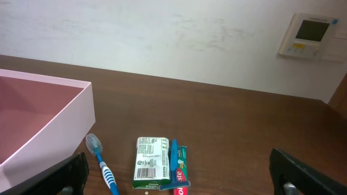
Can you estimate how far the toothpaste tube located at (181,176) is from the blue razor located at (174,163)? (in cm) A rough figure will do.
2 centimeters.
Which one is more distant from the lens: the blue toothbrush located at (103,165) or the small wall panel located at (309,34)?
The small wall panel.
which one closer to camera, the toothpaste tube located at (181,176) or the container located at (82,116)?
The toothpaste tube.
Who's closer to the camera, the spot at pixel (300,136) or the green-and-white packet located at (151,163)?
The green-and-white packet located at (151,163).
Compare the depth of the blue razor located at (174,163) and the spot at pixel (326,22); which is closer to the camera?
The blue razor located at (174,163).
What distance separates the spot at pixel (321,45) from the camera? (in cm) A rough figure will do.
54 centimeters.
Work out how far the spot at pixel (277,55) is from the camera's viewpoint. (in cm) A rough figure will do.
57 centimeters.
